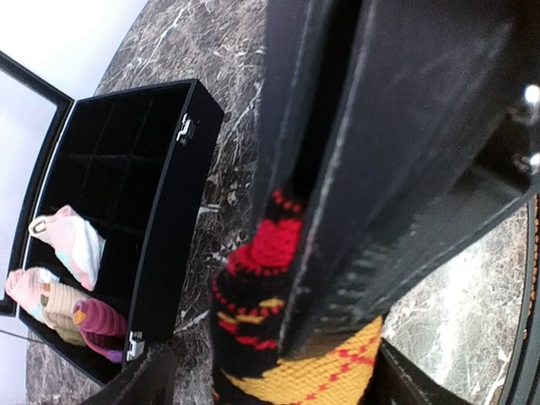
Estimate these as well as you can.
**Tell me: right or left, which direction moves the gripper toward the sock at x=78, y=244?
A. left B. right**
A. left

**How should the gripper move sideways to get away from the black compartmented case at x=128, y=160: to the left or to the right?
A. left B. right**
B. right

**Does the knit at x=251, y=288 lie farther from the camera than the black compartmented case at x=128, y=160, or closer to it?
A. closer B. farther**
A. closer

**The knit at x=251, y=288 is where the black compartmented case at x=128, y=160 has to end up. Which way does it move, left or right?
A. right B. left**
A. right

